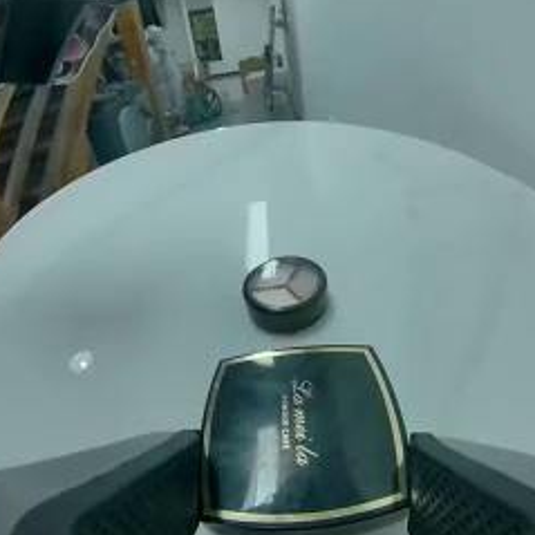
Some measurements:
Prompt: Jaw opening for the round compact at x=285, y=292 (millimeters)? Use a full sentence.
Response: The span of the round compact at x=285, y=292 from edge to edge is 48 mm.

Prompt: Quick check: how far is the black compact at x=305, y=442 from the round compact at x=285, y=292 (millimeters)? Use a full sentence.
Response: The estimated distance from the round compact at x=285, y=292 to the black compact at x=305, y=442 is 103 mm.

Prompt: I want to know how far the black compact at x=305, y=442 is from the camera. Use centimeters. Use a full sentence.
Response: The range from the camera to the black compact at x=305, y=442 is 9 cm.

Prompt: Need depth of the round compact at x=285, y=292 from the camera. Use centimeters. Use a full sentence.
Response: The distance from the camera to the round compact at x=285, y=292 is 19 cm.

